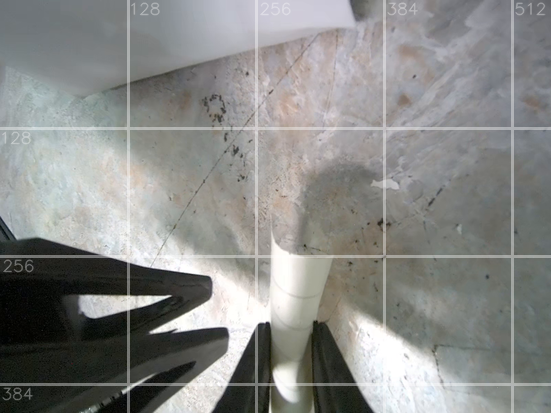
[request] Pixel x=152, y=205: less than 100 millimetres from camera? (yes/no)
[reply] no
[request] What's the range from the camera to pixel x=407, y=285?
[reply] 97 millimetres
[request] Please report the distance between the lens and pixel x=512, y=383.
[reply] 82 millimetres
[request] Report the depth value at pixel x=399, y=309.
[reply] 100 millimetres
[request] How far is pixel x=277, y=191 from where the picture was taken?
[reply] 125 millimetres
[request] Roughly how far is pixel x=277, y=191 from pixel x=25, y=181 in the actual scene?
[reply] 378 millimetres
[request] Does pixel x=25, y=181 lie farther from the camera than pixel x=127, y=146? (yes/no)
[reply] yes
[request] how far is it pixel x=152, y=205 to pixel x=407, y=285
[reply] 179 millimetres
